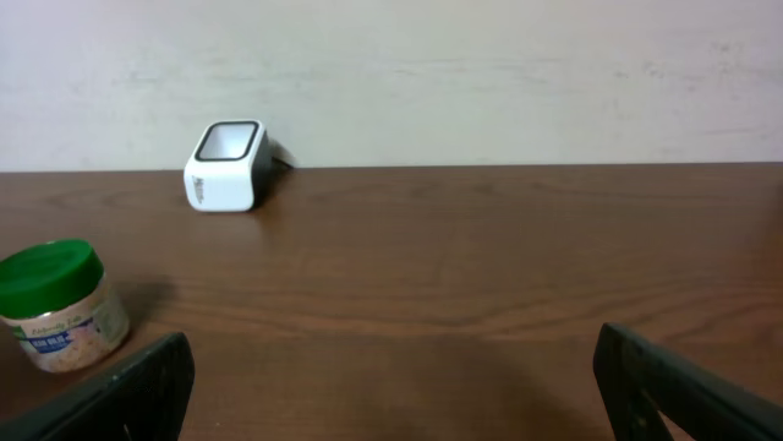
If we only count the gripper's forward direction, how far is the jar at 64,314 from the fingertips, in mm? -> Approximately 151 millimeters.
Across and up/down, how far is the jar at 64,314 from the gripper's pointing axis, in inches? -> Move 9.0 inches left and 4.1 inches down.
